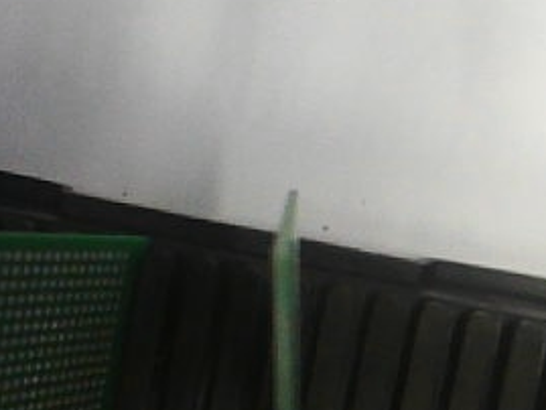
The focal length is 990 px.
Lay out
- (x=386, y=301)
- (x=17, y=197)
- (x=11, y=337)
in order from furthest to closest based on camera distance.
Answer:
(x=17, y=197) > (x=386, y=301) > (x=11, y=337)

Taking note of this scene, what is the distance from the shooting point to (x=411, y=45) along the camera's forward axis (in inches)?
9.32

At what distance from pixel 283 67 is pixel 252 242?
4.4 cm

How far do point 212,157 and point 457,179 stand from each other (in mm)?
58

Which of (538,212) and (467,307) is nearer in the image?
(467,307)

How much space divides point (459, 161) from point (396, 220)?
20 mm

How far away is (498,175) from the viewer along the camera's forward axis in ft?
0.767

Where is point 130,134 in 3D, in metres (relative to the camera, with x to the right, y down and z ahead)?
(-0.034, -0.017, 0.239)

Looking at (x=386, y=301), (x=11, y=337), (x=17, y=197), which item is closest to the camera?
(x=11, y=337)

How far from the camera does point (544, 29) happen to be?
235mm

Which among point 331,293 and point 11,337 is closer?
point 11,337

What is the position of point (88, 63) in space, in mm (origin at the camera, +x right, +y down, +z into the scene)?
(-44, -33, 241)

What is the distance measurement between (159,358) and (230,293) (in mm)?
20

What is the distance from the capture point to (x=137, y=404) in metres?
0.203

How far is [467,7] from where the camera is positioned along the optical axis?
0.777 ft

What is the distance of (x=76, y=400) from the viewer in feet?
0.630

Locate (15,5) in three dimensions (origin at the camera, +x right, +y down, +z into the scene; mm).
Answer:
(-61, -47, 242)

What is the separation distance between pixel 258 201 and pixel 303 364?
0.050m

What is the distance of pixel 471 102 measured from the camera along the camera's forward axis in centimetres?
23.5

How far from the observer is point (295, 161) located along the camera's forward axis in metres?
0.237

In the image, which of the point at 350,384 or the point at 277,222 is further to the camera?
the point at 277,222

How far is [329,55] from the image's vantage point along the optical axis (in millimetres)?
238

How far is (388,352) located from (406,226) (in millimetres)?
44
